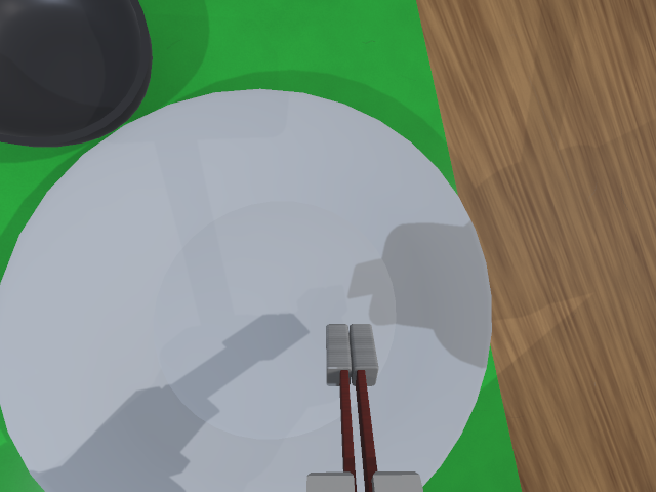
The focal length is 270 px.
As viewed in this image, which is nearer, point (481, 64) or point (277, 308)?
point (277, 308)

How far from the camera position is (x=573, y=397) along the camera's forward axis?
195 millimetres

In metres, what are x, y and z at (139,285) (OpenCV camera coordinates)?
(-0.091, 0.019, 0.129)

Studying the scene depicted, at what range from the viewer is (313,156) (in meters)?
0.139

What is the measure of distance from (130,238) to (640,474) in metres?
0.392

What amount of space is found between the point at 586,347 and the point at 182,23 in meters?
0.330

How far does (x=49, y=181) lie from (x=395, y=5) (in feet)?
0.686

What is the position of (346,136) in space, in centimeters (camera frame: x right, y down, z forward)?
(1.0, -5.6, 13.6)

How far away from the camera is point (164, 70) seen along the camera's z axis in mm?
136

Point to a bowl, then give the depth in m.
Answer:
[71,69], 0.124 m

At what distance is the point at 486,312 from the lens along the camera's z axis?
15.0 cm

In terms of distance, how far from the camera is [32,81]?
121mm

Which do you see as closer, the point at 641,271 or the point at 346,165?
the point at 346,165

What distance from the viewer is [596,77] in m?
0.193

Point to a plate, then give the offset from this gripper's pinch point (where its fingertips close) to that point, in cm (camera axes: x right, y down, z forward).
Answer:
[236,299], offset (-5.8, -1.3, 1.5)

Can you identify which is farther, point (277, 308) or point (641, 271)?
point (641, 271)

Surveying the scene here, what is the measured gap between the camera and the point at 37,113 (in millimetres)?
121

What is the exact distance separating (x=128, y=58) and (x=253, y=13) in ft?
0.222

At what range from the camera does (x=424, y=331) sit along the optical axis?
0.158 metres
